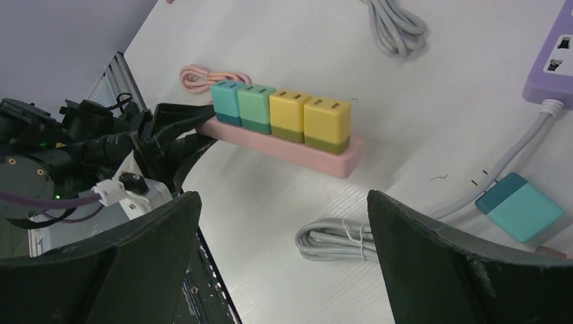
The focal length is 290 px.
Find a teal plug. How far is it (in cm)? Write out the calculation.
Location: (514, 204)
Edges: (501, 228), (535, 188)
Size in the image = √((535 - 501)² + (228 - 188)²) = 52 px
True size ≈ 4.0 cm
Distance = focal length · true size / size in the image = 290 · 4.0 / 52 = 22.3 cm
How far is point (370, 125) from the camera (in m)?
0.346
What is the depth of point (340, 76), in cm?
38.1
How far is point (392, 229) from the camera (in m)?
0.114
